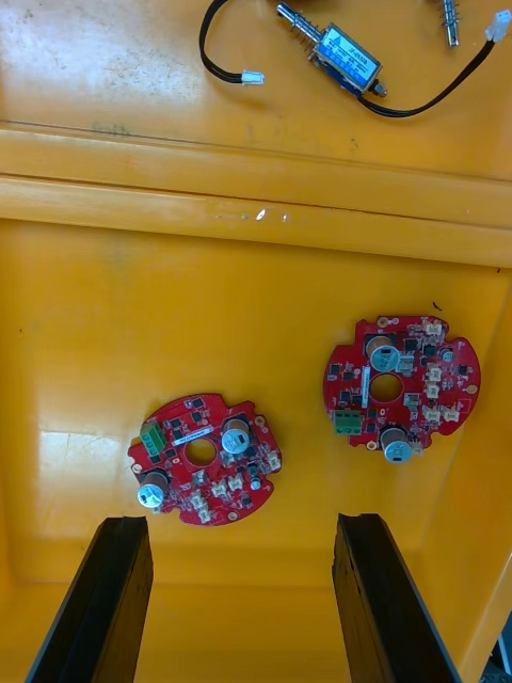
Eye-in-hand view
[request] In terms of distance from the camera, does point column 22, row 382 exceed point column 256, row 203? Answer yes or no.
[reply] yes
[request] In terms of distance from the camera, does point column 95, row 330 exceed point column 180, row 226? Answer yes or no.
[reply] yes
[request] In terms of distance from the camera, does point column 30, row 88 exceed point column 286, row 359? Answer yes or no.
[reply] no
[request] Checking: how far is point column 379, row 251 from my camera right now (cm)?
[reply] 16.4
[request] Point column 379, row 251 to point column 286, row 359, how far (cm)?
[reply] 10.1
